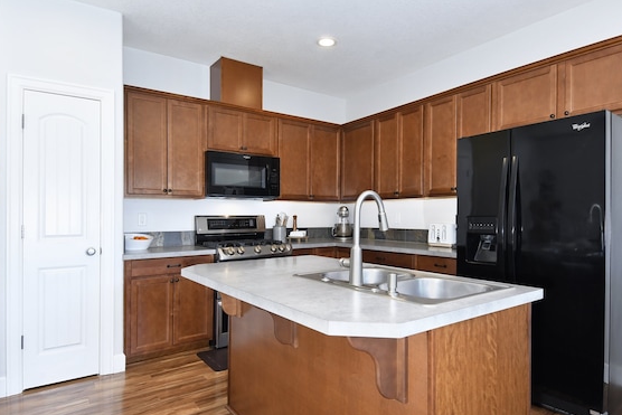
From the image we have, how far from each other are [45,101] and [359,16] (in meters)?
2.33

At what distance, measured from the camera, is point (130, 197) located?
3470mm

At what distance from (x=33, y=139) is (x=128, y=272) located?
1139 mm

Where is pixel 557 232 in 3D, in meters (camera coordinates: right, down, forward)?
(1.45, 0.14, 2.24)

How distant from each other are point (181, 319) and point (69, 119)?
177cm

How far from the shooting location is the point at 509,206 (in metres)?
2.45

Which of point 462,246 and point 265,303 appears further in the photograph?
point 462,246

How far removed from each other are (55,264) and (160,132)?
1.39 m

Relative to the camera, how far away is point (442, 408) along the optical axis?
4.04 ft

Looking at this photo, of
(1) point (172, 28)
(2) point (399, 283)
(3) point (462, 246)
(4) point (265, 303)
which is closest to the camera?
(4) point (265, 303)

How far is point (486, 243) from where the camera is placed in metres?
2.59

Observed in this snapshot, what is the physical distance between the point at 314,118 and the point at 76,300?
3.28m

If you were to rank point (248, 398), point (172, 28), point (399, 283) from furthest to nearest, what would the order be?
point (172, 28), point (248, 398), point (399, 283)

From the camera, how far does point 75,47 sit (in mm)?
2899

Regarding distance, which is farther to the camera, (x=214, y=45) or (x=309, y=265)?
(x=214, y=45)

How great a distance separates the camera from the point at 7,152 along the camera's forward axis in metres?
2.65

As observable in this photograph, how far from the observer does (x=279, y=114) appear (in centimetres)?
432

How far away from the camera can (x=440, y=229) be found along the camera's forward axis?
3765mm

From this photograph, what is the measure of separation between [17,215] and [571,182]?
11.4 ft

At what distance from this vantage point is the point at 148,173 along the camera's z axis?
3.51 m

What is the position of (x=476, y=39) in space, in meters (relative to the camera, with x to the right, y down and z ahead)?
(1.46, -1.48, 3.44)

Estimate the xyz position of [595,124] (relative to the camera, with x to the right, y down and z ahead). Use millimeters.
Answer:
(1559, -453, 2101)
